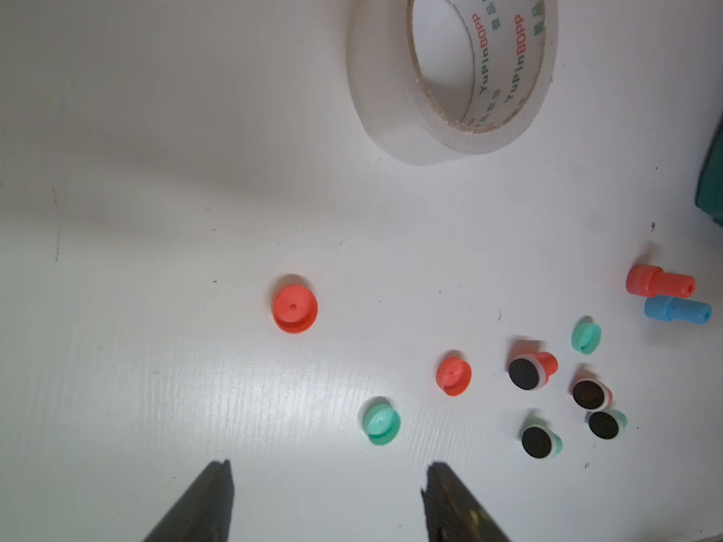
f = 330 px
Which direction, right or left, is a sideways-moving arm going if it passes over the red cap seen at (296, 303) before the tape roll? -> right
To avoid crossing, the arm entering from the image's right edge should take which object, the tape roll or the red cap seen at (296, 303)? -> the tape roll
